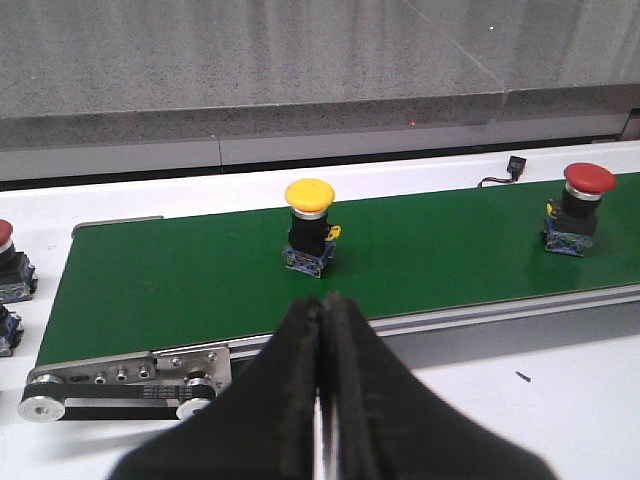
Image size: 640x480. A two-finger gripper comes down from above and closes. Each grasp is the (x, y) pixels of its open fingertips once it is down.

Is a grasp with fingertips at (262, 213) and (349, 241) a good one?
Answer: Yes

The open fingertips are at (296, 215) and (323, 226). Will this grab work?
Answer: No

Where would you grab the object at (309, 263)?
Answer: [[278, 211], [342, 231]]

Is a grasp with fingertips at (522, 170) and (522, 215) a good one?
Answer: No

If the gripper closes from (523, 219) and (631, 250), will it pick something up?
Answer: No

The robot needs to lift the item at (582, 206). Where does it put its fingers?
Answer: [[541, 200], [618, 213]]

